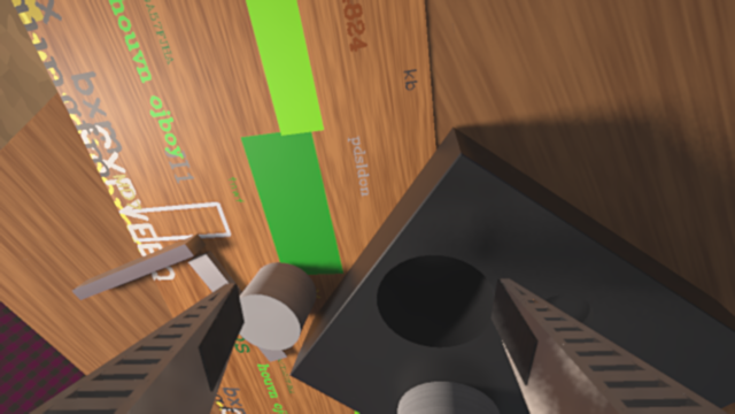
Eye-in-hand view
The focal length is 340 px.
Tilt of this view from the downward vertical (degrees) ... 27
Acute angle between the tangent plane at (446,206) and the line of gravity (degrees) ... 90
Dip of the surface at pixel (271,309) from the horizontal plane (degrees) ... 0
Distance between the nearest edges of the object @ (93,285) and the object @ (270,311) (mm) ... 37
